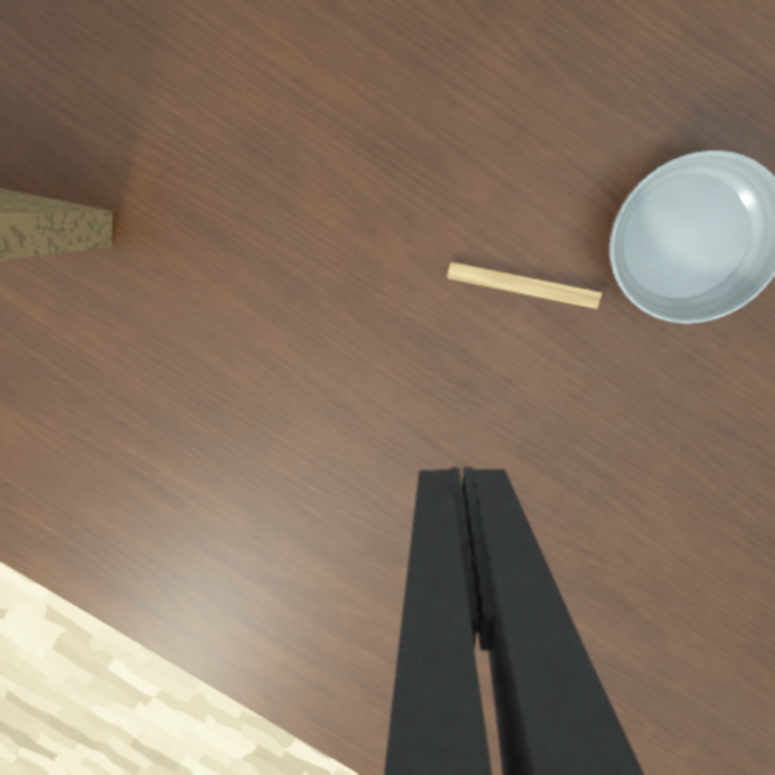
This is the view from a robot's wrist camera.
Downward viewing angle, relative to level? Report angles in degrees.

70

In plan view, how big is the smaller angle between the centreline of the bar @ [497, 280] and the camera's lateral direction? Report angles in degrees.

10

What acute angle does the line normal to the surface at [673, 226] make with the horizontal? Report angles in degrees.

90

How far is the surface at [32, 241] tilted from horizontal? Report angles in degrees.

90

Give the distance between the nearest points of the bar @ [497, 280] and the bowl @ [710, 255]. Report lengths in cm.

1.2

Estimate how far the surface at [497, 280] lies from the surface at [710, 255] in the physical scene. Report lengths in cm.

10.7

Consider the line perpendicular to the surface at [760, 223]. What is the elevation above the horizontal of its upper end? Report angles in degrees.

45

